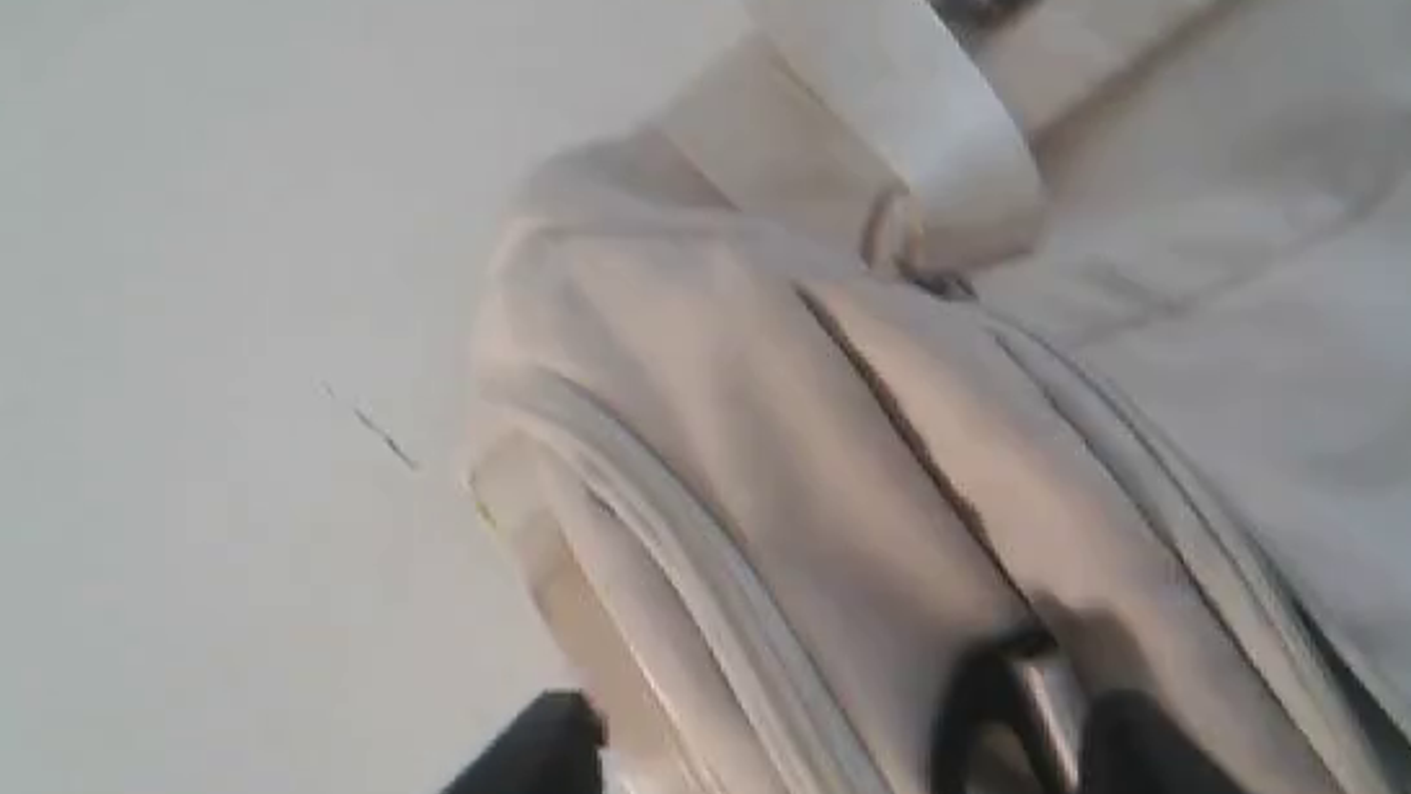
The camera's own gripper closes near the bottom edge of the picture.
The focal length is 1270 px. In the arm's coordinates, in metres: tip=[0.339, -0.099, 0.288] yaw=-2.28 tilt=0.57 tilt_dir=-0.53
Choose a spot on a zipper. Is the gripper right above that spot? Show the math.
Zipper: at (823, 761)
Spot straight below the gripper: (896, 748)
Offset right in the picture: about -0.011 m
Offset up in the picture: about -0.002 m
Picture right, in the arm's axes = (cos(yaw), sin(yaw)) = (cos(-2.28), sin(-2.28)) = (-0.651, -0.759)
Picture up, in the arm's axes = (-sin(yaw), cos(yaw)) = (0.759, -0.651)
Move = offset right * picture right + offset up * picture up = -0.011 * (-0.651, -0.759) + (-0.002) * (0.759, -0.651) = (0.006, 0.010) m
New position = tip + move = (0.339, -0.099) + (0.006, 0.010) = (0.345, -0.089) m
Distance to move = sqrt(0.006^2 + 0.010^2) = 0.012 m
Lined up (within 0.02 m)? 0.012 < 0.02, so yes
